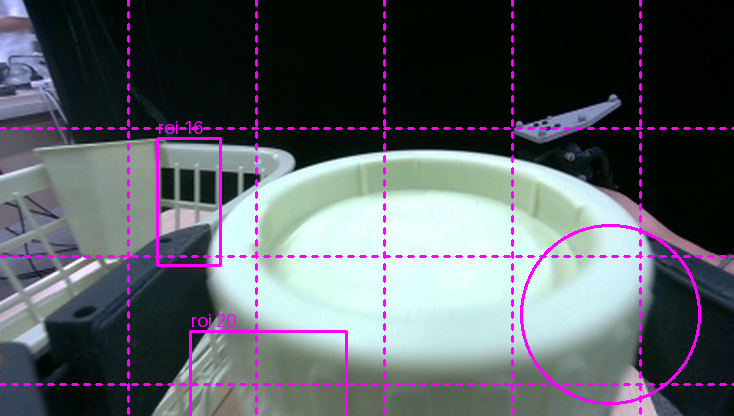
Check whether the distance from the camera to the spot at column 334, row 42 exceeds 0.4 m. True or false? true
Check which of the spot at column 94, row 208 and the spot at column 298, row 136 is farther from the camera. The spot at column 298, row 136 is further away.
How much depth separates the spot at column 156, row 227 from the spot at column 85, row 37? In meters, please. by 0.810 m
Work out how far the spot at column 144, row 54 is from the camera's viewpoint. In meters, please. Roughly 1.212 m from the viewpoint.
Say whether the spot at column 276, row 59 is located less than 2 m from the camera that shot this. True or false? true
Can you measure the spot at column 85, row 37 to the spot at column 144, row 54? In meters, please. Somewhere around 0.161 m.
